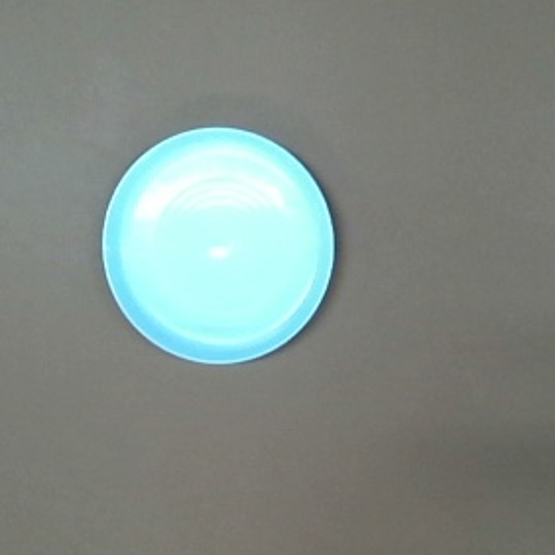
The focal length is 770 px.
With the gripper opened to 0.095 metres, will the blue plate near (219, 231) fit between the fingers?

No

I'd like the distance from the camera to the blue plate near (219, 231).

24.0 inches

